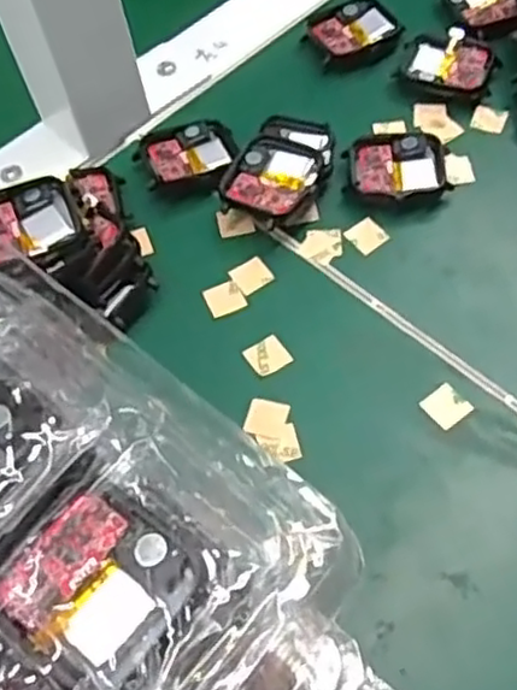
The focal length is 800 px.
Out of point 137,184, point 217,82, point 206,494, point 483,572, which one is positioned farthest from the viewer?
point 217,82

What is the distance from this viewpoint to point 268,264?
0.35m

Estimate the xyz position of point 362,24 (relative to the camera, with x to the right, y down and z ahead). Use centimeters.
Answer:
(5.4, -16.6, 42.0)

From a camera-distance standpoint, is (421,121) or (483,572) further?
(421,121)

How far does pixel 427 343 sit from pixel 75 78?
0.19m

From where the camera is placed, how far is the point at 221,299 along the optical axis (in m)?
0.34

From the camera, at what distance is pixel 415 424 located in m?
0.31

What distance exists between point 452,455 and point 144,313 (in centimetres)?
14.2

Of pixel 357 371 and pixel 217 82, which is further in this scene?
pixel 217 82

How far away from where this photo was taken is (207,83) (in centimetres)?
41.5

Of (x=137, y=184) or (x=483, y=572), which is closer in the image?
(x=483, y=572)

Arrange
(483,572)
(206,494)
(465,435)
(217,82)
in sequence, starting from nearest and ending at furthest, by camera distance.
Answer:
(206,494)
(483,572)
(465,435)
(217,82)

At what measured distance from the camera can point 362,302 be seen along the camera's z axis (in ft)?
1.11

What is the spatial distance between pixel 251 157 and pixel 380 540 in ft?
0.59

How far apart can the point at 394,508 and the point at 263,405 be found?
0.215 feet

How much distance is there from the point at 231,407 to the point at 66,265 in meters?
0.09

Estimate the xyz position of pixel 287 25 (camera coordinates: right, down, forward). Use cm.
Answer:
(1.6, -17.0, 43.6)

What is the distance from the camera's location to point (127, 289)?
336mm

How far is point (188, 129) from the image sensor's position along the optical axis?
15.36 inches

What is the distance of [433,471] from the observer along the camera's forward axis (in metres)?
0.29

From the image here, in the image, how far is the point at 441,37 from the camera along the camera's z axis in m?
0.41

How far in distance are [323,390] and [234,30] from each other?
0.23m

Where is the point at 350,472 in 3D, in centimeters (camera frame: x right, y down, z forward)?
(3.5, 4.8, 29.9)
